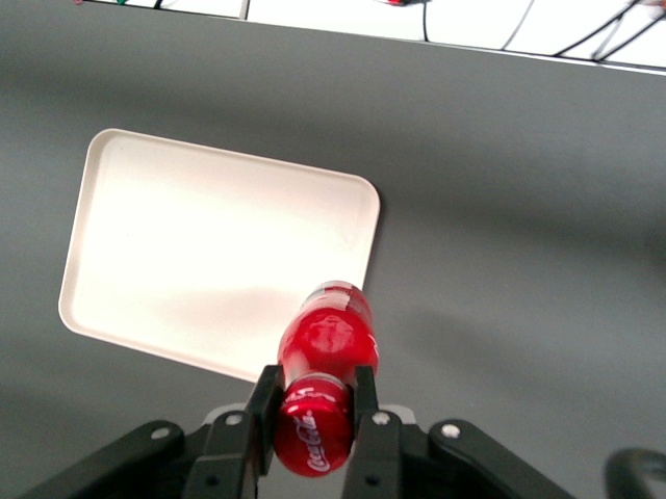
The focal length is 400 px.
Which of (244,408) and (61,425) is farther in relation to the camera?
(61,425)

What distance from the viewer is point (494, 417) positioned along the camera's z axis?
1.519ft

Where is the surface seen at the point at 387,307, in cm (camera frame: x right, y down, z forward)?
(5.9, 6.8, 47.7)

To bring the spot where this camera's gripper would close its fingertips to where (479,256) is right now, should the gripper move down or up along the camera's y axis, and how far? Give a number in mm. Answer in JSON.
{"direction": "up", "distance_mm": 46}

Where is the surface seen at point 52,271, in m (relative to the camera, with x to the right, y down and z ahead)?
(-0.379, 0.029, 0.528)

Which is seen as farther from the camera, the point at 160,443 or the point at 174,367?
the point at 174,367

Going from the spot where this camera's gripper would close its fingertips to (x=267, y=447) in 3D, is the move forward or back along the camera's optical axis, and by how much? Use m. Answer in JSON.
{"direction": "back", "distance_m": 0.027}

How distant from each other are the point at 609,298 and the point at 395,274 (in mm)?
240

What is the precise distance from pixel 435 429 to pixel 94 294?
0.542 meters

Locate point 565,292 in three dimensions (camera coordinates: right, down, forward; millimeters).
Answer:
(259, 49, 453)

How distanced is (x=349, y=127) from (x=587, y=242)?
30.4 centimetres

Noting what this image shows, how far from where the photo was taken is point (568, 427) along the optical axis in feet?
1.488

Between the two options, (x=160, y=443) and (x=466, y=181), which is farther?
(x=466, y=181)

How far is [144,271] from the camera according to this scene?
0.512 meters

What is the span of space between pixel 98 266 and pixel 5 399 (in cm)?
22.7

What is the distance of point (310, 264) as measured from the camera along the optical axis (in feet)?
1.595

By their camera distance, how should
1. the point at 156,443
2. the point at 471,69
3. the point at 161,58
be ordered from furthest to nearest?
the point at 161,58, the point at 471,69, the point at 156,443

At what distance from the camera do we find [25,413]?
21.04 inches

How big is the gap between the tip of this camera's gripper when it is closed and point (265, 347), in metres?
0.354

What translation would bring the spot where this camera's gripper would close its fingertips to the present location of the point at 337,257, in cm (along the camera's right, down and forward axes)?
(0.9, -4.4, 32.7)

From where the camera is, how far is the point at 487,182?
1.517ft

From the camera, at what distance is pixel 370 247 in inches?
18.83

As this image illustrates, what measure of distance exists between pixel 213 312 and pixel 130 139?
0.812 feet

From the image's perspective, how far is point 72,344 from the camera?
526mm

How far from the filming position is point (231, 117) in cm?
49.7

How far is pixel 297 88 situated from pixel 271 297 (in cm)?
25.7

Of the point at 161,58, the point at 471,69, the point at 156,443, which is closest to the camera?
the point at 156,443
